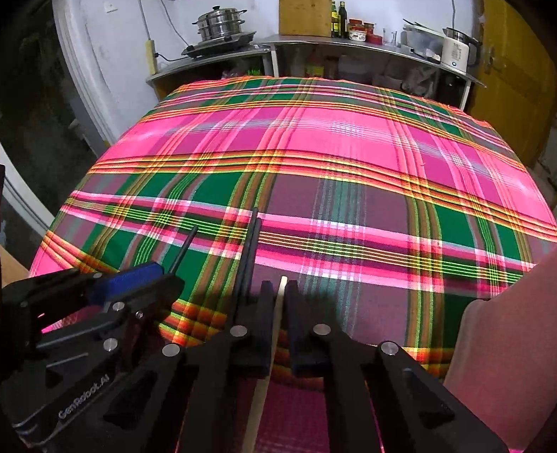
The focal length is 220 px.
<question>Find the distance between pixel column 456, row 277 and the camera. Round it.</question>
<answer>I'd say 0.11 m.</answer>
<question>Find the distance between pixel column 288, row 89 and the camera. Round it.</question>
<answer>I'd say 0.31 m.</answer>
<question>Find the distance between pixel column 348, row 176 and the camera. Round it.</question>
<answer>I'd say 0.17 m.</answer>
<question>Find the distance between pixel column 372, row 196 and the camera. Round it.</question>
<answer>I'd say 0.15 m.</answer>
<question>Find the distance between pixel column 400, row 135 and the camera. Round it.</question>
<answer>I'd say 0.20 m.</answer>
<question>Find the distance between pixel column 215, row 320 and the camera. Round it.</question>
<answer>I'd say 0.12 m.</answer>
